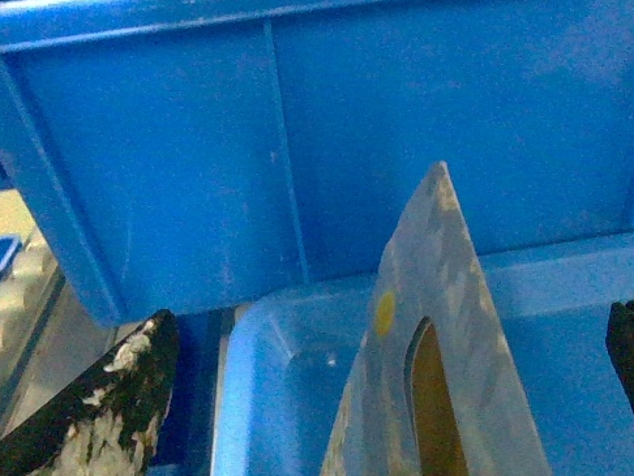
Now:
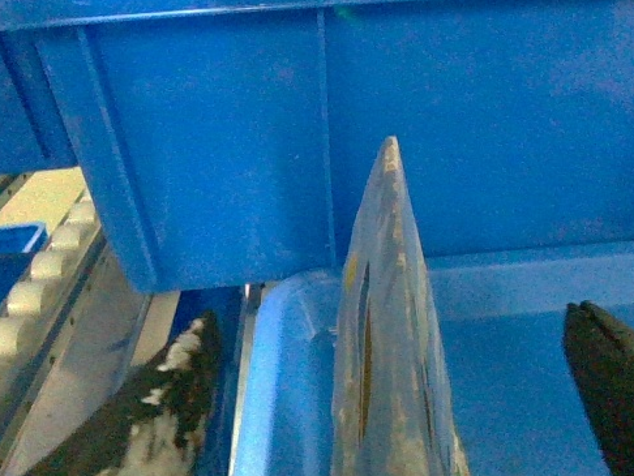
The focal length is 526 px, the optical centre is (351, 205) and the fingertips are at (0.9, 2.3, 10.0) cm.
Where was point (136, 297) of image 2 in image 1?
[101, 331]
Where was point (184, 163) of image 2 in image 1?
[136, 190]
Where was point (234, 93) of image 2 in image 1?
[181, 112]
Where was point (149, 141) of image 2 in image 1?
[94, 169]
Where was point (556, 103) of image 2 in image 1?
[533, 93]
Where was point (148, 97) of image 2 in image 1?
[87, 123]
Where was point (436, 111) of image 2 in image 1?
[406, 111]
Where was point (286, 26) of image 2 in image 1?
[231, 39]
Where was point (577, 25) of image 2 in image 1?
[551, 12]
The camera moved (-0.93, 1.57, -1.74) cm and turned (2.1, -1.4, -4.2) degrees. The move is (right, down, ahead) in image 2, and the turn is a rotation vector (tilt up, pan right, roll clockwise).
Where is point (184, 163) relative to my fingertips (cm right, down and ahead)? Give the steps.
In image 1: (136, 190)
Lens distortion: small
With the camera's turn undone = (136, 190) rotated by (-2.1, 1.4, 4.2) degrees = (152, 194)
Parallax in x = 152 − 184 = -32 px
Pixels from centre = 152 − 351 = -199 px
Depth = (focal length × move right − pixels from centre × move ahead) ÷ parallax = (526 × (-0.93) − (-199) × (-1.74)) ÷ (-32) = (-489.18 − 346.26) ÷ (-32) = -835.44 ÷ (-32) = 26.1 cm
Right of the camera = (x − centre x) × depth ÷ focal length = (184 − 351) × 26.1 ÷ 526 = -8.3 cm
Down from the camera = (y − centre y) × depth ÷ focal length = (163 − 205) × 26.1 ÷ 526 = -2.1 cm
Offset = (right, down, depth) − fingertips = (-8.3, -2.1, 26.1) − (0.9, 2.3, 10.0) = (-9.2, -4.4, 16.1) cm
Would closing now pinch that exact spot? no
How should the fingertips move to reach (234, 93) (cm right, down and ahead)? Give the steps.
In image 1: (181, 112)
Lens distortion: small
With the camera's turn undone = (181, 112) rotated by (-2.1, 1.4, 4.2) degrees = (203, 121)
Parallax in x = 203 − 234 = -31 px
Pixels from centre = 203 − 351 = -148 px
Depth = (focal length × move right − pixels from centre × move ahead) ÷ parallax = (526 × (-0.93) − (-148) × (-1.74)) ÷ (-31) = (-489.18 − 257.52) ÷ (-31) = -746.7 ÷ (-31) = 24.1 cm
Right of the camera = (x − centre x) × depth ÷ focal length = (234 − 351) × 24.1 ÷ 526 = -5.4 cm
Down from the camera = (y − centre y) × depth ÷ focal length = (93 − 205) × 24.1 ÷ 526 = -5.1 cm
Offset = (right, down, depth) − fingertips = (-5.4, -5.1, 24.1) − (0.9, 2.3, 10.0) = (-6.3, -7.4, 14.1) cm
Would closing now pinch that exact spot? no
